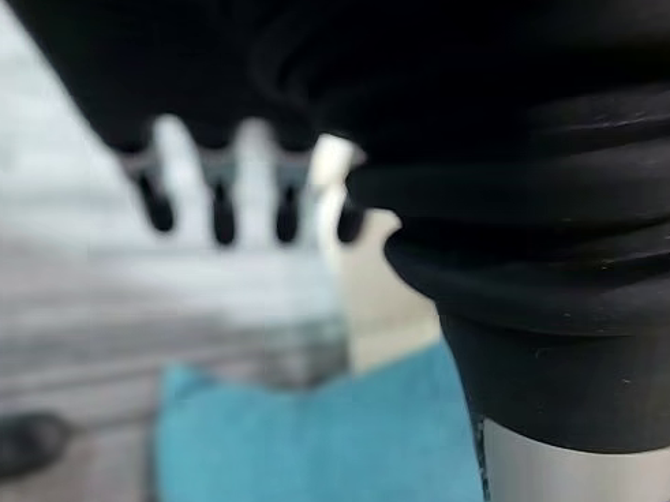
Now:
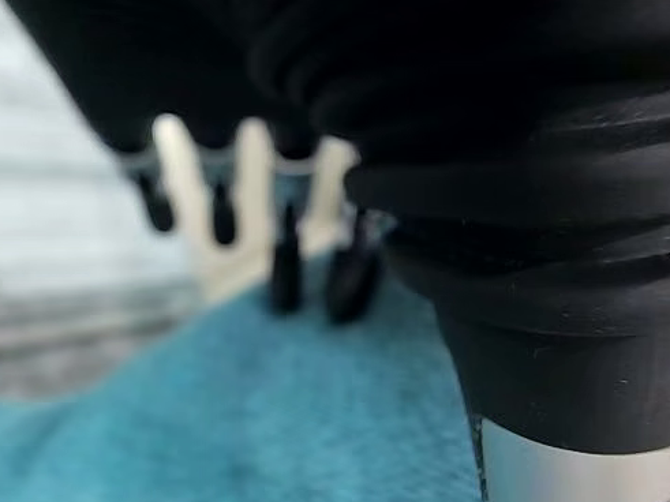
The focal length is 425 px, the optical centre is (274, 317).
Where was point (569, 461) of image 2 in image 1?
on the gripper
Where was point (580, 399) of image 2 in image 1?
on the gripper
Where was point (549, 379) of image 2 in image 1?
on the gripper
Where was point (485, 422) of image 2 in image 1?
on the gripper
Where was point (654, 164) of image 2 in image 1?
on the gripper
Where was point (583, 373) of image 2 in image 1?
on the gripper
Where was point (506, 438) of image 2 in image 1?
on the gripper
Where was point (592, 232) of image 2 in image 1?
on the gripper
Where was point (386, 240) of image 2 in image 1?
on the gripper
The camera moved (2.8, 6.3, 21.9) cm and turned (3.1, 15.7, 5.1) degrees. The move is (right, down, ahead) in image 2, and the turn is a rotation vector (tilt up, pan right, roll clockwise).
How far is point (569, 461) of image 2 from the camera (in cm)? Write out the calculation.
Same point in image 1: it moves with the camera, so can't triangulate
Estimated depth ≈ 6.6 cm
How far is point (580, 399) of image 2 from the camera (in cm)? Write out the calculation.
Same point in image 1: it moves with the camera, so can't triangulate
Estimated depth ≈ 6.2 cm
